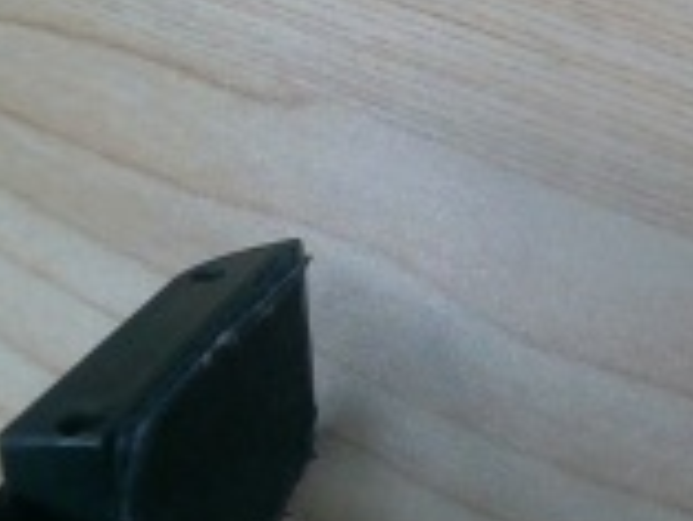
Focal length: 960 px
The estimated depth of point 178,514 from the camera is 7.0 centimeters.
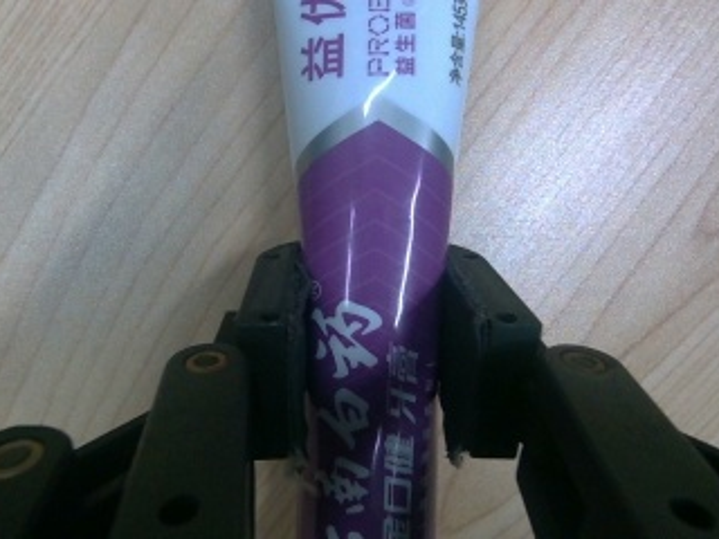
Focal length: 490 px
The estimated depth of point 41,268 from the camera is 10.4 centimeters.
